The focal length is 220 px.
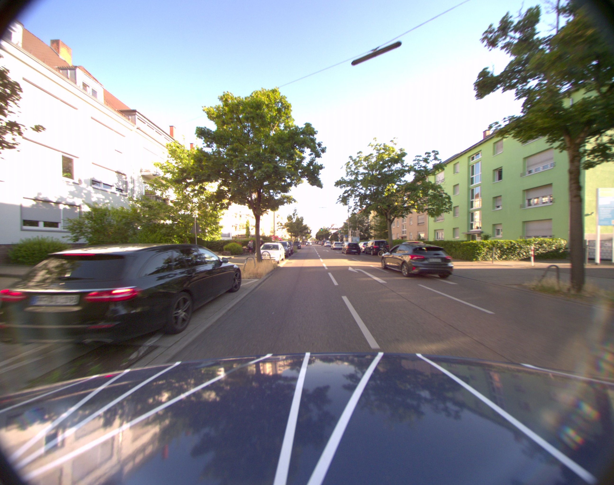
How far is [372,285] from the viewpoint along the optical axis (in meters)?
7.66

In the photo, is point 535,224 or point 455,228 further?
point 455,228

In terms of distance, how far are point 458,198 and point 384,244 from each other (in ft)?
40.7

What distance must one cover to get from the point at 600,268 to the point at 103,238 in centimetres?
2436

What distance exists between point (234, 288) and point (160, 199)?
17.1m

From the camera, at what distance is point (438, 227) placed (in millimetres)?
31037

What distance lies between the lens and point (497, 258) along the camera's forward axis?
586 inches

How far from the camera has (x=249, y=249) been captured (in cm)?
2257

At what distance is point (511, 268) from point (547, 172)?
38.4ft

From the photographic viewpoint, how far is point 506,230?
795 inches

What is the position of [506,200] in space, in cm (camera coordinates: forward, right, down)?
(2021, 1857, -416)

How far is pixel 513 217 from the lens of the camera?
63.9 feet

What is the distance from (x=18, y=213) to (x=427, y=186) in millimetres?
24660

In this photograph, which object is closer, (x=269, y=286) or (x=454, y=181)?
(x=269, y=286)

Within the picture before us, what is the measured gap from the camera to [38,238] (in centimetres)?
1135

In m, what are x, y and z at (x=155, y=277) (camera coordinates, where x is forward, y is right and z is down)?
(3.68, -2.60, 0.55)

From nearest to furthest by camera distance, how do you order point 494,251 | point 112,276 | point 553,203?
point 112,276, point 494,251, point 553,203

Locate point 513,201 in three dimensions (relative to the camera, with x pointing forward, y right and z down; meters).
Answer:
(19.53, 18.60, -3.92)

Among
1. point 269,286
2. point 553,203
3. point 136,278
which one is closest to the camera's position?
point 136,278

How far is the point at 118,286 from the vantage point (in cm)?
270

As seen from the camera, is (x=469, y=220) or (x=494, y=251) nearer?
(x=494, y=251)

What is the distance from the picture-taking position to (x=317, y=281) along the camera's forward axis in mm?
8735

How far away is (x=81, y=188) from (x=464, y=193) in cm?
3512
